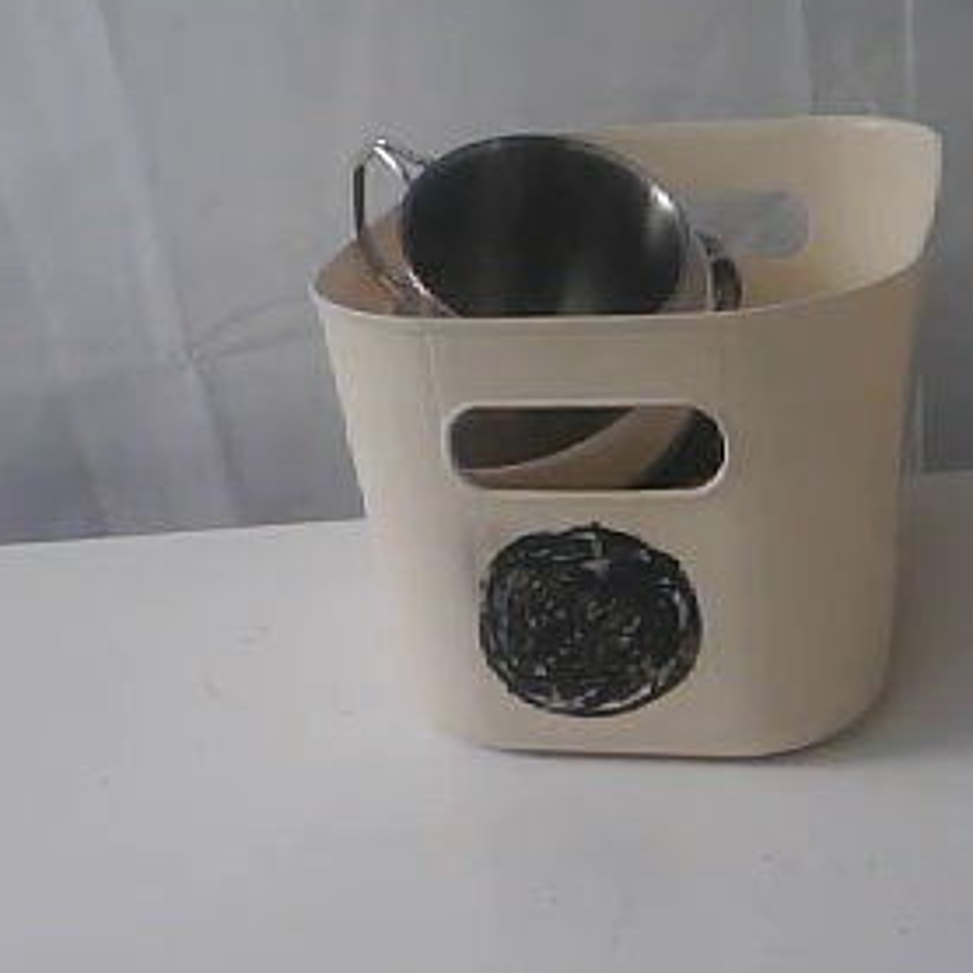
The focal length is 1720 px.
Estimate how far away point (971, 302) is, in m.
0.750
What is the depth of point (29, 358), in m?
0.771
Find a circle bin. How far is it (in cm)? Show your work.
Position in the image: (705, 621)
Edge pixels: (351, 437), (901, 437)
Span in pixels = 901 − 351 = 550 px
Physical span ≈ 15.5 cm
Depth = focal length × physical span ÷ span in pixels = 1720 × 15.5 ÷ 550 = 48.5 cm
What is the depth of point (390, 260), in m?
0.518
